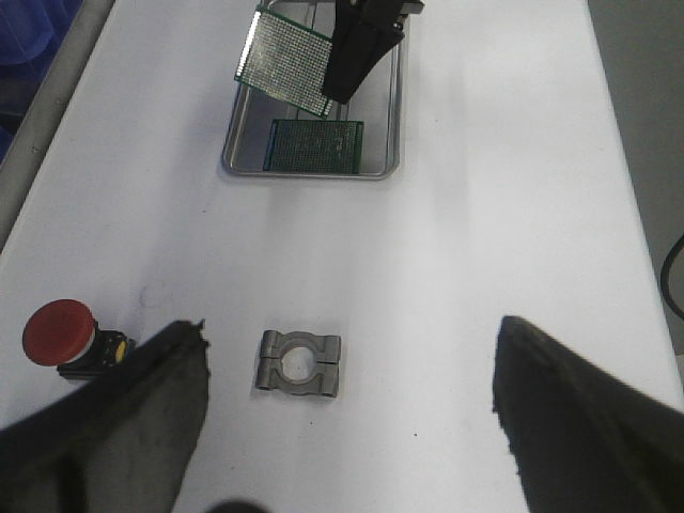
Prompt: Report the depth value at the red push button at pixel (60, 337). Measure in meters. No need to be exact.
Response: The depth is 0.28 meters.

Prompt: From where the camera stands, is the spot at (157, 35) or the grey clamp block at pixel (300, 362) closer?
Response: The grey clamp block at pixel (300, 362) is closest.

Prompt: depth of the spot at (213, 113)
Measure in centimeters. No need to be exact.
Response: I'd estimate 44 centimeters.

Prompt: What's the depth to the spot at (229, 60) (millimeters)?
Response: Depth: 468 millimeters.

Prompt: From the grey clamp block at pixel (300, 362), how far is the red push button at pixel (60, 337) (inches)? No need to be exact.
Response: It's about 5 inches.

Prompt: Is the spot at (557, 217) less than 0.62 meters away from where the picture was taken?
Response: yes

